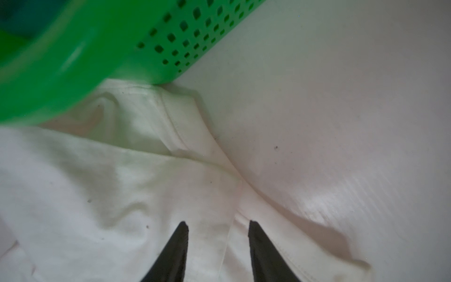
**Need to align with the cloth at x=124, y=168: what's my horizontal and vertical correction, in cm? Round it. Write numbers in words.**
left seven centimetres; up two centimetres

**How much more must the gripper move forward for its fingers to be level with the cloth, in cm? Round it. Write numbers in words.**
three centimetres

